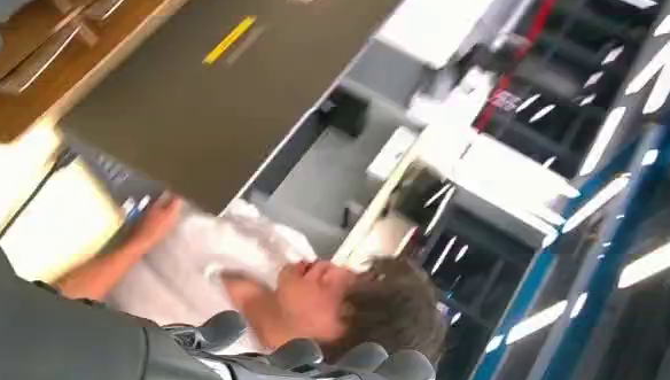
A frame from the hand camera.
Query: Taking depth into account, what's the distance between the surface at (275, 110) and the laptop lid near (242, 56)?
Result: approx 9.3 centimetres
Query: between the surface at (275, 110) and the surface at (394, 235) which is further from camera
Result: The surface at (394, 235) is further away.
Query: Along the viewing direction, how far away is the surface at (139, 138)?
Result: Somewhere near 46.2 centimetres.
Query: Which is nearer in depth, the surface at (224, 102) or the surface at (204, 279)?
Result: I'd say the surface at (224, 102).
